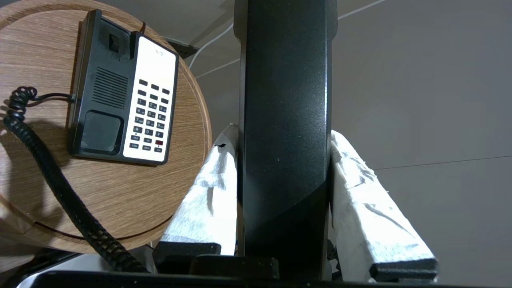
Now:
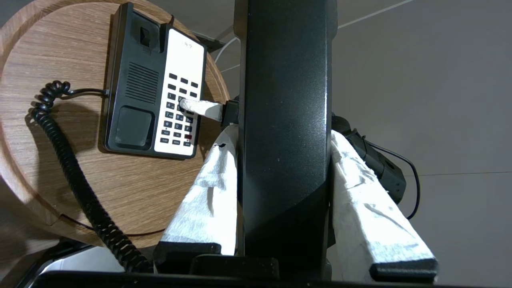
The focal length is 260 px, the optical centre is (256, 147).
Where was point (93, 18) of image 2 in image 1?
[61, 25]
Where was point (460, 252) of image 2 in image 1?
[430, 236]
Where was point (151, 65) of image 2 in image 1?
[120, 71]
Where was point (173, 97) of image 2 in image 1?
[144, 103]
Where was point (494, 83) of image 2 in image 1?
[449, 78]
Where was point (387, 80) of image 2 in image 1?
[355, 78]
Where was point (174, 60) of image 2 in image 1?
[144, 67]
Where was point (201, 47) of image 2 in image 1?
[173, 55]
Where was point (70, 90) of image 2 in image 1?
[37, 96]
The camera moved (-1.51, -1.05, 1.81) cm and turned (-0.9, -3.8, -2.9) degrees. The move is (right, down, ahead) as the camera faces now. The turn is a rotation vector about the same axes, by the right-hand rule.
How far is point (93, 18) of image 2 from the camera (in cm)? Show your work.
Match in image 1: (61, 25)
Lens distortion: small
Without the rotation = (61, 25) rotated by (0.9, 3.8, 2.9) degrees = (92, 17)
Shift in x = 92 - 93 = -1 px, too small to triangulate
Depth by eye ~ 38.3 cm
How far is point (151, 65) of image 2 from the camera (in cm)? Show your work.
Match in image 1: (120, 71)
Lens distortion: small
Without the rotation = (120, 71) rotated by (0.9, 3.8, 2.9) degrees = (145, 63)
Shift in x = 145 - 151 = -6 px, too small to triangulate
Depth by eye ~ 40.6 cm
